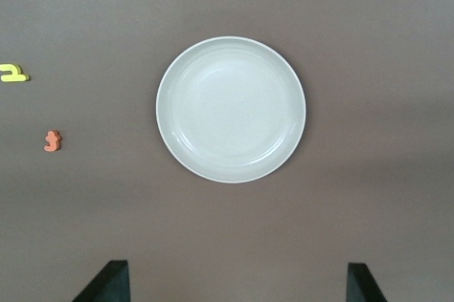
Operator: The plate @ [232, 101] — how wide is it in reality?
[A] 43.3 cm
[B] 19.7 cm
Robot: B
